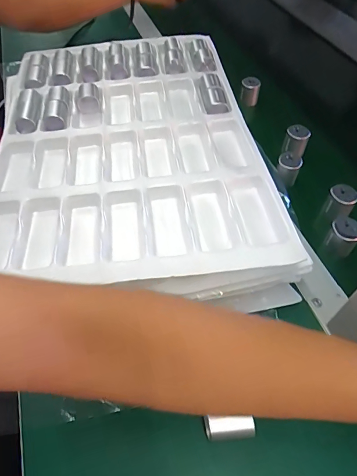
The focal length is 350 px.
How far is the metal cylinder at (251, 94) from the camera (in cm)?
59.9
